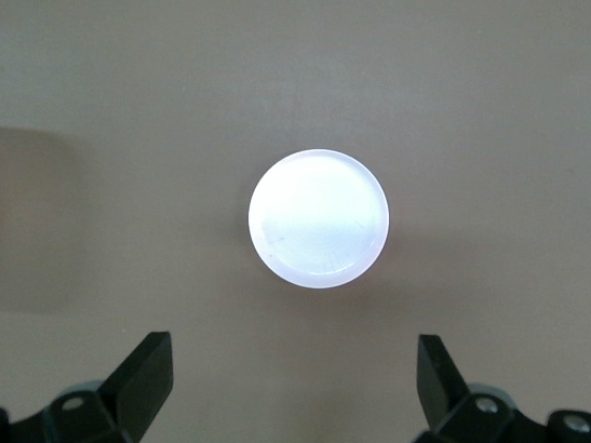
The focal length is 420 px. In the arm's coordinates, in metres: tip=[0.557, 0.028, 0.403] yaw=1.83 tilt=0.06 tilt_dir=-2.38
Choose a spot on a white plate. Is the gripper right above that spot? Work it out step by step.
White plate: pixel (319, 217)
Spot straight below the gripper: (325, 218)
Error right in the picture ~ -0.008 m
Error up in the picture ~ 0.001 m
Picture right, in the arm's axes = (cos(yaw), sin(yaw)) = (cos(1.83), sin(1.83)) = (-0.256, 0.967)
Picture up, in the arm's axes = (-sin(yaw), cos(yaw)) = (-0.967, -0.256)
Move = error right * picture right + error up * picture up = -0.008 * (-0.256, 0.967) + 0.001 * (-0.967, -0.256) = (0.001, -0.008) m
Target = tip + move = (0.557, 0.028) + (0.001, -0.008) = (0.558, 0.020) m
Distance to move = sqrt(0.001**2 + (-0.008)**2) = 0.008 m
Lined up (within 0.02 m)? 0.008 < 0.02, so yes
